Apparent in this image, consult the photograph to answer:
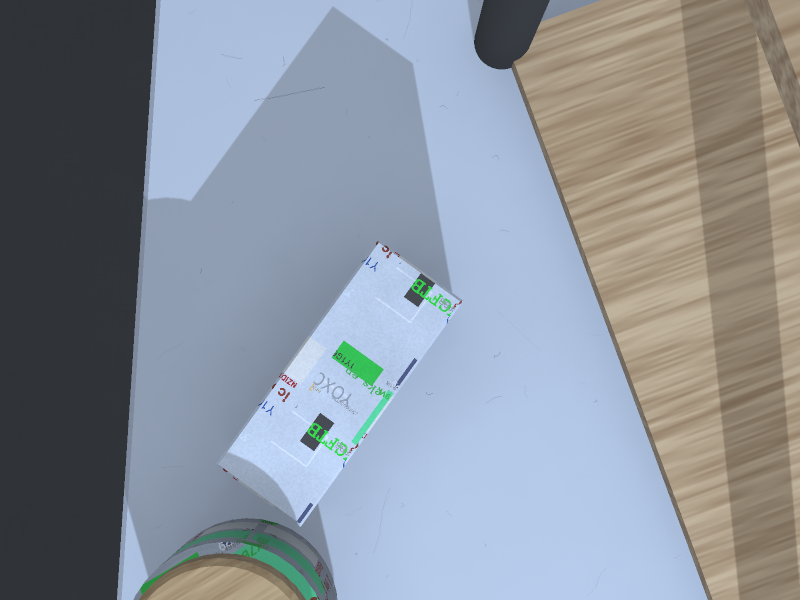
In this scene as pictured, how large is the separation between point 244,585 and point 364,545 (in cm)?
10.0

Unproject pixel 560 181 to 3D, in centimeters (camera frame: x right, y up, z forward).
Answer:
(5.7, 4.2, 52.6)

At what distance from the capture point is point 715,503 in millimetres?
522

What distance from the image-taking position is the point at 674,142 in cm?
52.7

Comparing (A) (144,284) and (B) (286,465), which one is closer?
(B) (286,465)

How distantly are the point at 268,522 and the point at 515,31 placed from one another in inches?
7.46

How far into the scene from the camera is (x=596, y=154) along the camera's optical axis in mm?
527

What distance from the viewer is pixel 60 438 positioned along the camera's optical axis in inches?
45.43

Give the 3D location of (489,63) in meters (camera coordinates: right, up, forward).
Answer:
(0.032, 0.085, 0.534)

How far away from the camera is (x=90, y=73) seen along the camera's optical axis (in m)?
1.17

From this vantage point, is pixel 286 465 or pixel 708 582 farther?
pixel 708 582

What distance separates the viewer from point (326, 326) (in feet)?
1.53

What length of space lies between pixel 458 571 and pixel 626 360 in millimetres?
96

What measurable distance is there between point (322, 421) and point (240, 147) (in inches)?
4.81

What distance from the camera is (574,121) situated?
527mm

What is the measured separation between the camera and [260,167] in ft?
1.76
